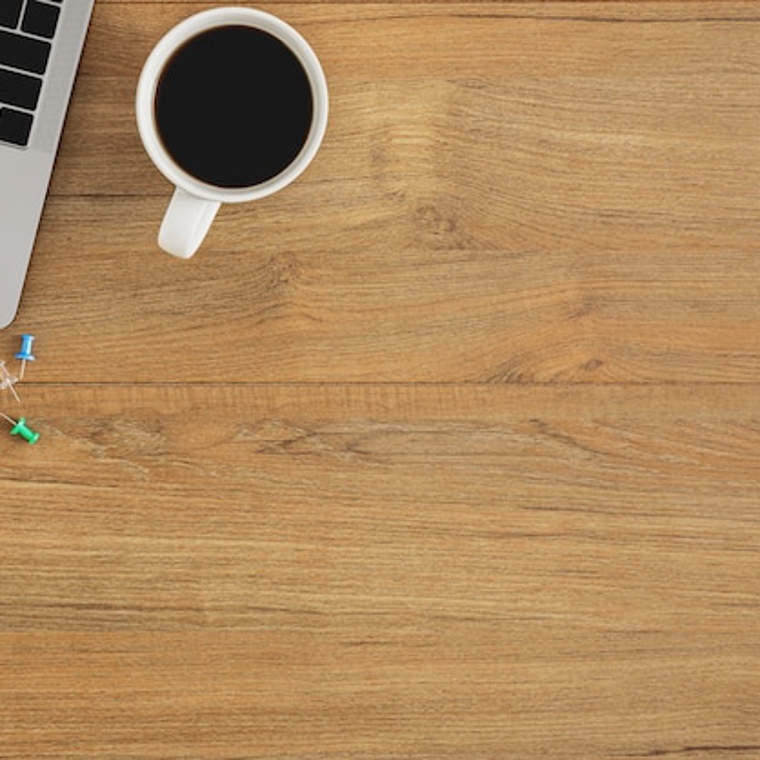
> How wide is the mug handle from the gripper's point of view? Tell me briefly.
Approximately 2.8 cm.
> Before I do anything, I need to know how wide the black coffee is. Tell me briefly.
7.2 cm
> If I'm looking through this camera, how far away is the black coffee? Tell me briefly.
The camera is 72.7 cm from the black coffee.
